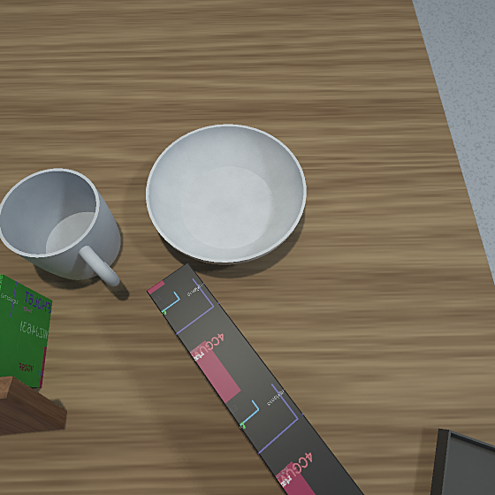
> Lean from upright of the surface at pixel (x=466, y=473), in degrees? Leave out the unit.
90
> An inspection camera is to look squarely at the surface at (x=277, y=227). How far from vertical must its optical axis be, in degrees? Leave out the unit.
40
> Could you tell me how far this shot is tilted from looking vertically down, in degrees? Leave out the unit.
23
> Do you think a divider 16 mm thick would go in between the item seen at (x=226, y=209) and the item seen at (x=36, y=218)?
Yes
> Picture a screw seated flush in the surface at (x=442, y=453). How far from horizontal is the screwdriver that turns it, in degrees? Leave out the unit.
2
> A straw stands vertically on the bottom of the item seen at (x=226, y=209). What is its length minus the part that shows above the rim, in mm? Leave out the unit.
34
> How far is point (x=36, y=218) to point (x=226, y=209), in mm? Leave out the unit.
175
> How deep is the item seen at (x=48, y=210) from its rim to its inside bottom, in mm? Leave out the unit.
64
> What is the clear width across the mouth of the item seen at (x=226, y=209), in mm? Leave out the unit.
142
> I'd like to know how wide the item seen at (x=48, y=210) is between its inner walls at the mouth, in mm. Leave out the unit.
75
